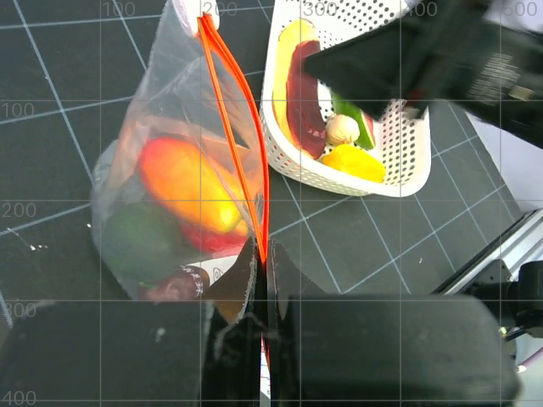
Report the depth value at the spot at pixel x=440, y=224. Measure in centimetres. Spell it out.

Fifty-three centimetres

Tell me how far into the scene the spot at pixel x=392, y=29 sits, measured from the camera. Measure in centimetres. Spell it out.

Twenty-two centimetres

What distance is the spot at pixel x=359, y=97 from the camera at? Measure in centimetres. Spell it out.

Twenty-four centimetres

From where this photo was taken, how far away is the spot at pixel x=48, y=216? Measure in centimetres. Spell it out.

Thirty-two centimetres

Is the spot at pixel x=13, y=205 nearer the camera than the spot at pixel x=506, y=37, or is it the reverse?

The spot at pixel x=506, y=37

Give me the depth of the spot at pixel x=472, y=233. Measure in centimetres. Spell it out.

Fifty-six centimetres

